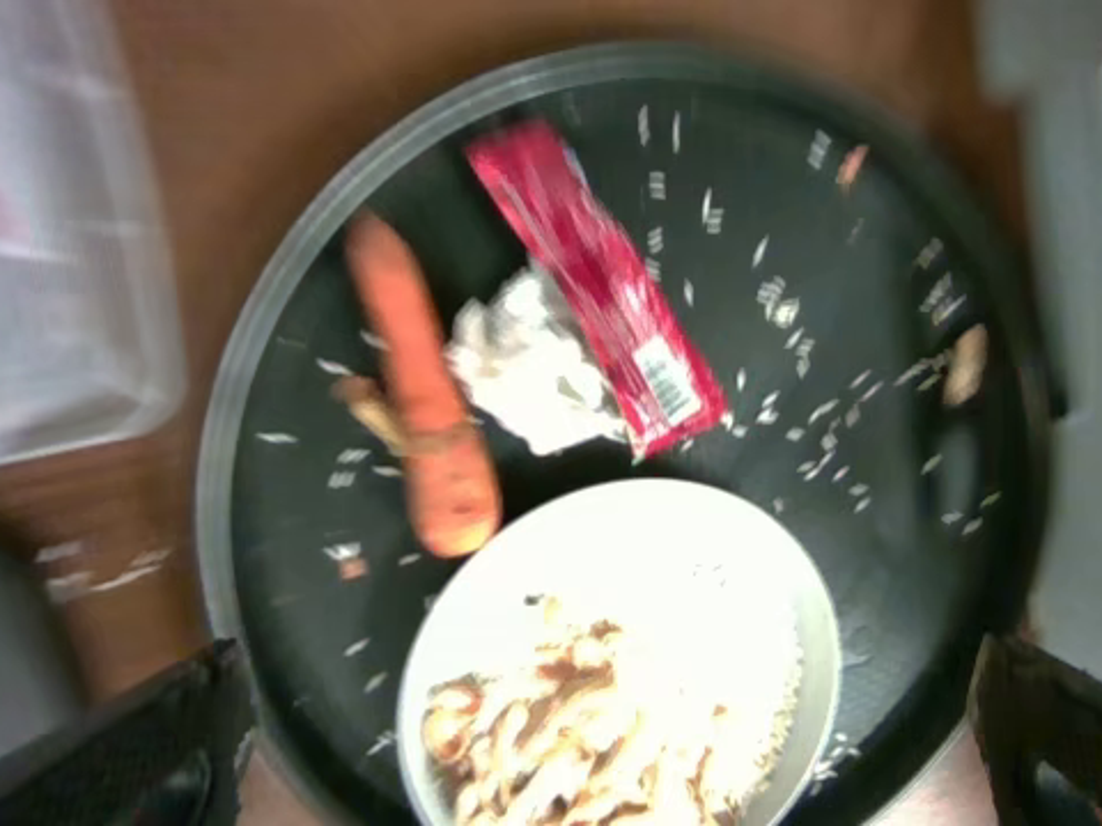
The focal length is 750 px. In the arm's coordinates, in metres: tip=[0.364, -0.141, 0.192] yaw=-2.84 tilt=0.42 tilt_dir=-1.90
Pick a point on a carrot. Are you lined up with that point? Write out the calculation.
Carrot: at (446, 457)
Where the gripper would land: (487, 443)
Gap right in the image ≈ -0.014 m
Gap up in the image ≈ -0.003 m
Image right, in the arm's axes = (cos(yaw), sin(yaw)) = (cos(-2.84), sin(-2.84)) = (-0.955, -0.297)
Image up, in the arm's axes = (-sin(yaw), cos(yaw)) = (0.297, -0.955)
Move = gap right × image right + gap up × image up = -0.014 × (-0.955, -0.297) + (-0.003) × (0.297, -0.955) = (0.012, 0.007) m
Goal = tip + move = (0.364, -0.141) + (0.012, 0.007) = (0.376, -0.134) m
Distance to move = √(0.012² + 0.007²) = 0.014 m
Lined up (within 0.02 m)? 0.014 < 0.02, so yes
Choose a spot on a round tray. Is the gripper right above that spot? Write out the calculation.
Round tray: at (917, 515)
Where the gripper would land: (487, 443)
Gap right in the image ≈ 0.203 m
Gap up in the image ≈ -0.044 m
Image right, in the arm's axes = (cos(yaw), sin(yaw)) = (cos(-2.84), sin(-2.84)) = (-0.955, -0.297)
Image up, in the arm's axes = (-sin(yaw), cos(yaw)) = (0.297, -0.955)
Move = gap right × image right + gap up × image up = 0.203 × (-0.955, -0.297) + (-0.044) × (0.297, -0.955) = (-0.207, -0.018) m
Goal = tip + move = (0.364, -0.141) + (-0.207, -0.018) = (0.157, -0.159) m
Distance to move = √((-0.207)² + (-0.018)²) = 0.208 m
Lined up (within 0.02 m)? 0.208 ≥ 0.02, so no
